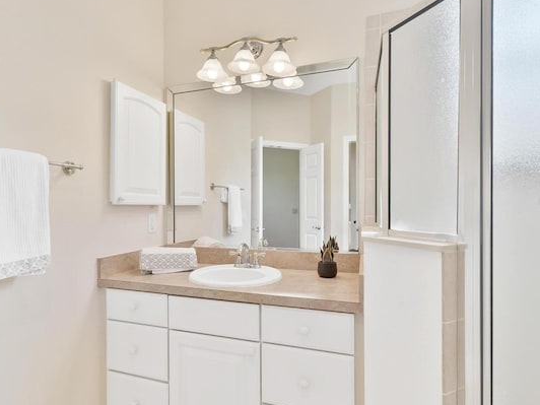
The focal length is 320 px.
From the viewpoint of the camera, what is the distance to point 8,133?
1.13 m

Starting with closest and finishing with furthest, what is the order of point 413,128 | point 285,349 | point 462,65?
1. point 462,65
2. point 413,128
3. point 285,349

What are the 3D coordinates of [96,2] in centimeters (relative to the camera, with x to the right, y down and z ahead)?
(-87, -100, 154)

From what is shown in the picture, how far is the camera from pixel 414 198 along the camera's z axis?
1.07 m

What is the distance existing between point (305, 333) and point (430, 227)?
2.12 ft

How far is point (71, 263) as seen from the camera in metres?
1.40

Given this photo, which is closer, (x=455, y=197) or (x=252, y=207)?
(x=455, y=197)

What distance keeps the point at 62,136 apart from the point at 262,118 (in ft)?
3.64

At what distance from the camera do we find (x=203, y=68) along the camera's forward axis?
1.96 metres

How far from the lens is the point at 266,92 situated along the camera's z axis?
1.98 meters

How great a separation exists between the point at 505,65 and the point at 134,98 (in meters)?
1.64

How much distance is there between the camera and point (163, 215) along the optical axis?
2.11m

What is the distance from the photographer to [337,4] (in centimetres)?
182

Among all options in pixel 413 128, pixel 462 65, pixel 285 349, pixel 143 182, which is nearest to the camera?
pixel 462 65

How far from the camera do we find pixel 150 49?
1990mm

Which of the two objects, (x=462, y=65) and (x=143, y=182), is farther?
(x=143, y=182)

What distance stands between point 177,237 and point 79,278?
732mm

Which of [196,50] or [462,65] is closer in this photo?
[462,65]

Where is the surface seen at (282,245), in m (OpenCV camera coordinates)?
(0.07, 0.26, 1.95)

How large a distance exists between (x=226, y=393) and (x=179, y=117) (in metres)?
1.63

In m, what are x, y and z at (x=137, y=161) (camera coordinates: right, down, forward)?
(-0.76, -0.23, 1.77)

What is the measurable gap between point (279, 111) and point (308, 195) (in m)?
0.55

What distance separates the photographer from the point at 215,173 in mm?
2076
